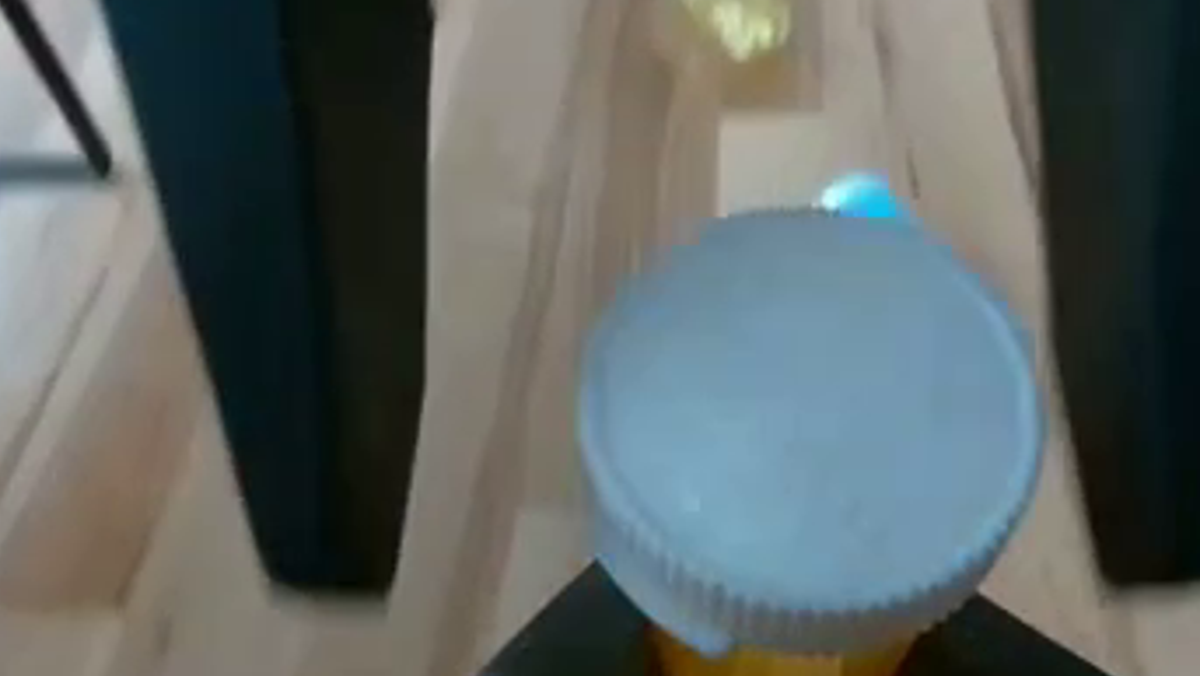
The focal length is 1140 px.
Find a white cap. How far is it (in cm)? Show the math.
Position in the image: (806, 383)
Endpoints: (579, 432), (1040, 432)
Span in the image = 1040 - 579 = 461 px
True span ~ 2.6 cm
Distance = focal length * true span / span in the image = 1140 * 2.6 / 461 = 6.4 cm
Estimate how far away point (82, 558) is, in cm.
27.4
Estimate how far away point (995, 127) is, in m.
0.347
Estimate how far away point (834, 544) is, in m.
0.061
